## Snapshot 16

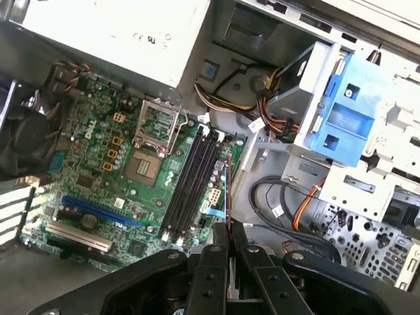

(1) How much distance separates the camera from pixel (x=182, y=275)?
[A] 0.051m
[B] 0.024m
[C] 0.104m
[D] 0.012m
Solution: [C]
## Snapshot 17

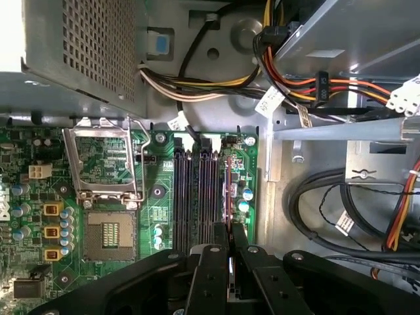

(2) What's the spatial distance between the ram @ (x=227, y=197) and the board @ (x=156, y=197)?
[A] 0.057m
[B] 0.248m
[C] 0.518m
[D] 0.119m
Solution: [A]
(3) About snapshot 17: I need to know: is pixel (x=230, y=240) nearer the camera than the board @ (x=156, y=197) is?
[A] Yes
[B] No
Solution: [A]
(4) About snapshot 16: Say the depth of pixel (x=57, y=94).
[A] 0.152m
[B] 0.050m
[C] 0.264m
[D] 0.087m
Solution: [C]
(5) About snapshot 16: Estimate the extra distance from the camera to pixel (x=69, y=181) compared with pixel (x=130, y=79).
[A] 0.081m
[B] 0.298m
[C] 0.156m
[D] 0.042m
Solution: [A]
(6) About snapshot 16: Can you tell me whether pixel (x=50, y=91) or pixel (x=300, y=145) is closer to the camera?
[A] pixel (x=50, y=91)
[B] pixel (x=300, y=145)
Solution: [B]
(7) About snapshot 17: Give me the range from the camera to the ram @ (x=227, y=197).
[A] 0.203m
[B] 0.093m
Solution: [A]
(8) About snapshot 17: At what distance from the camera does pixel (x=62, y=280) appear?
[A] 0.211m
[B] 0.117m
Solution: [A]
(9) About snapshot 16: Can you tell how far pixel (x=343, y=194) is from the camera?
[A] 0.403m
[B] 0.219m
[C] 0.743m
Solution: [B]
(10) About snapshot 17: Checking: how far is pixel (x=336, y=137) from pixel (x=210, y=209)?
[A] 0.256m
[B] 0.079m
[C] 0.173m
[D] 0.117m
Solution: [D]
